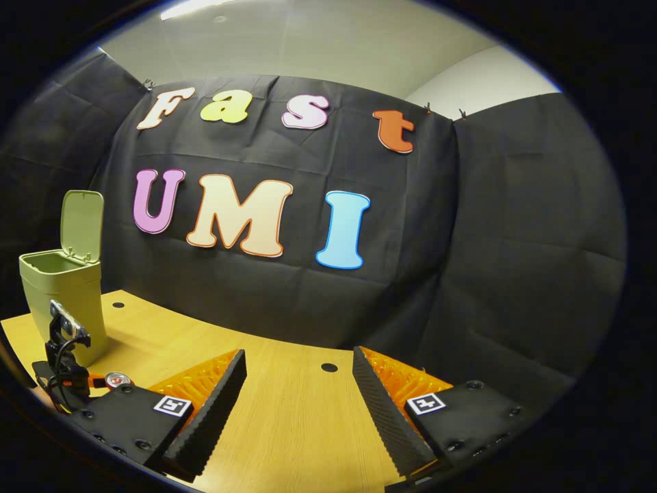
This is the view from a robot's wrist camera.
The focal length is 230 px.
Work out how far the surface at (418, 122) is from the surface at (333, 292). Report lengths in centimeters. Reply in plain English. Around 98.4 cm, point to point.
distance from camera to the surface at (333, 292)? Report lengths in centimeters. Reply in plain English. The camera is 76.9 cm from the surface at (333, 292).
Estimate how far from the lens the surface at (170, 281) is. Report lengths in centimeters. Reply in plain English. It's about 69.1 cm away.
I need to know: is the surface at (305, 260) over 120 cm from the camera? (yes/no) No
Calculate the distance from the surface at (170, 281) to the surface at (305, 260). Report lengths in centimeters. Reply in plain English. The distance is about 55.9 cm.
